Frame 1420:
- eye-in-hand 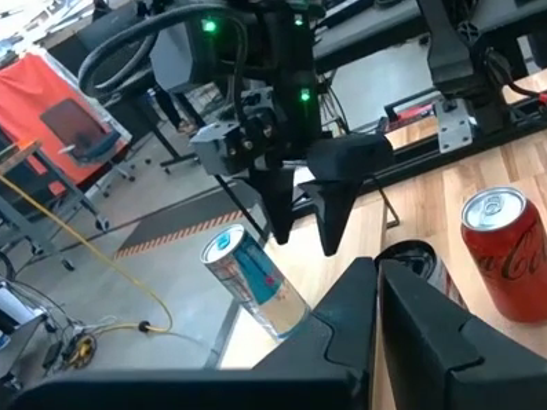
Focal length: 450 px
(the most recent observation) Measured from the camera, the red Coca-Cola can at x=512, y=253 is 0.34 m away.
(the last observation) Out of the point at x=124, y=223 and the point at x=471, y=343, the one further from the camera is the point at x=124, y=223.
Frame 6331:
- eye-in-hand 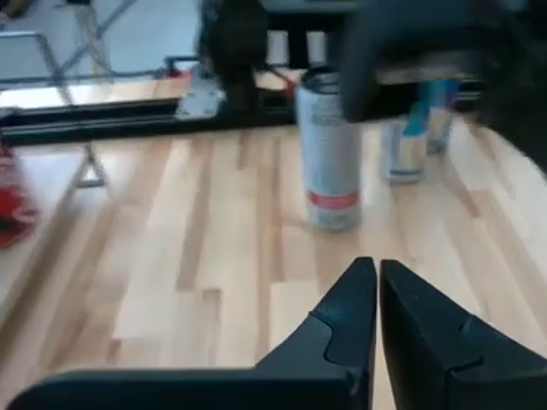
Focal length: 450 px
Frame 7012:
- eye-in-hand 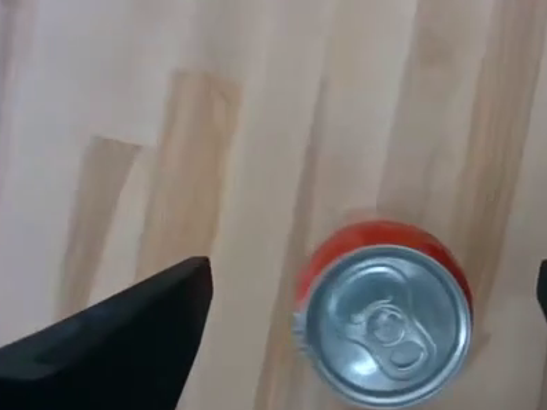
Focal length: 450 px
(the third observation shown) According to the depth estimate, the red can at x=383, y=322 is 0.14 m from the camera.
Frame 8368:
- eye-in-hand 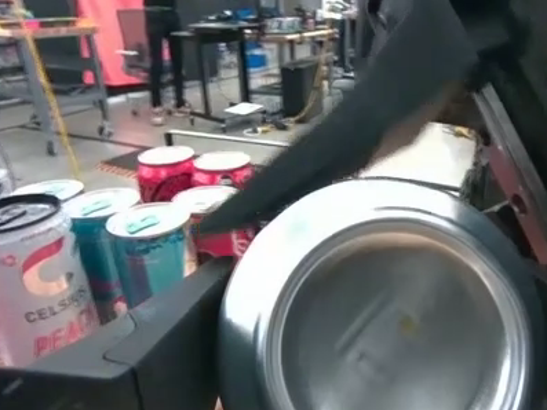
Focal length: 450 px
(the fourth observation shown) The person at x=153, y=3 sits 4.02 m from the camera.
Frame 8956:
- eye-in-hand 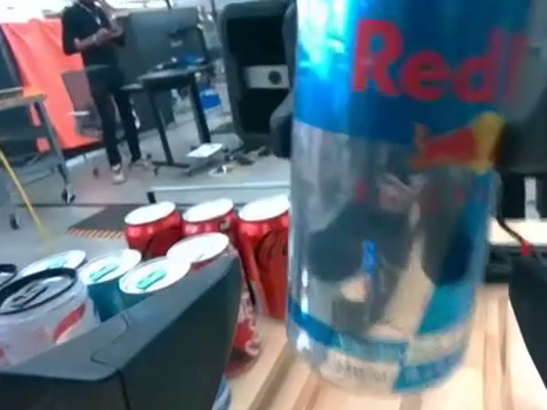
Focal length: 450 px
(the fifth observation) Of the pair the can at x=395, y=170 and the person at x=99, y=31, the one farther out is the person.
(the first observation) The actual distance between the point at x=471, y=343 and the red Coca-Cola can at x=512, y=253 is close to 0.32 m.
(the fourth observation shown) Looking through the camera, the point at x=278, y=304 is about 0.08 m away.
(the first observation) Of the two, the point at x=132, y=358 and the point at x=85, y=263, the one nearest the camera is the point at x=132, y=358.
